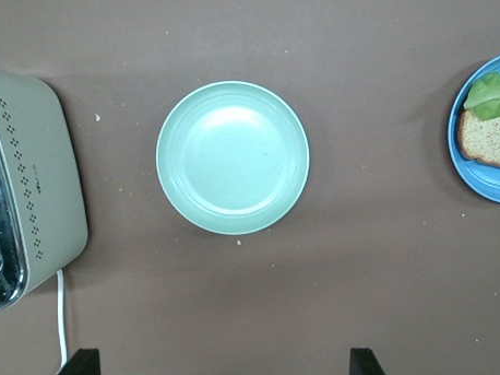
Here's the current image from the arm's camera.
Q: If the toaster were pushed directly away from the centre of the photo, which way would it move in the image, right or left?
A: Left.
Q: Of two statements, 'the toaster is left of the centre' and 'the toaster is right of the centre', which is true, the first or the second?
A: The first.
